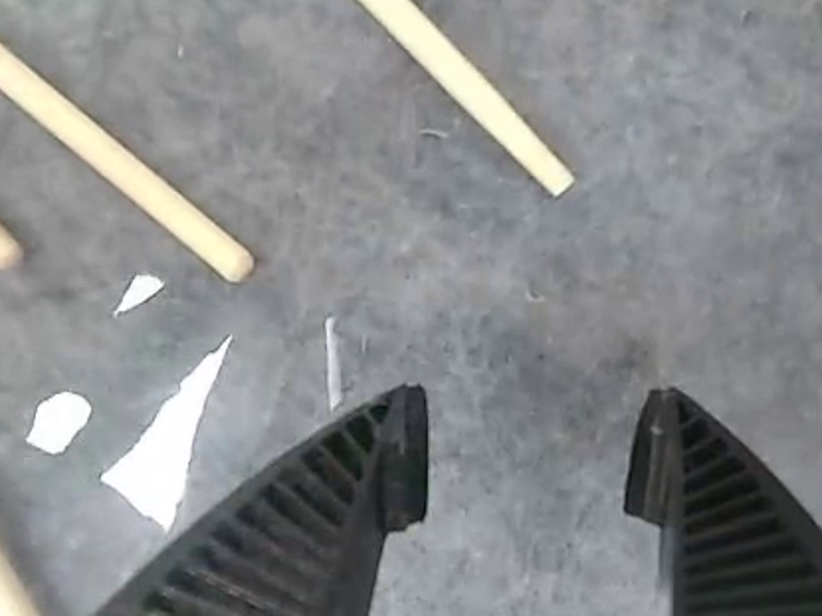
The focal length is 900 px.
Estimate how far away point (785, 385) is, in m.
0.150
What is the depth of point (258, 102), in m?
0.149
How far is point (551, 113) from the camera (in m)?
0.147
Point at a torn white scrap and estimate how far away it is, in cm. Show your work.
Pixel: (62, 414)
Opposite edges: (36, 446), (79, 394)
Apparent size = √((79 - 36)² + (446 - 394)²) = 67 px
Actual size ≈ 1.2 cm
Depth = focal length · actual size / apparent size = 900 · 1.2 / 67 = 16.1 cm
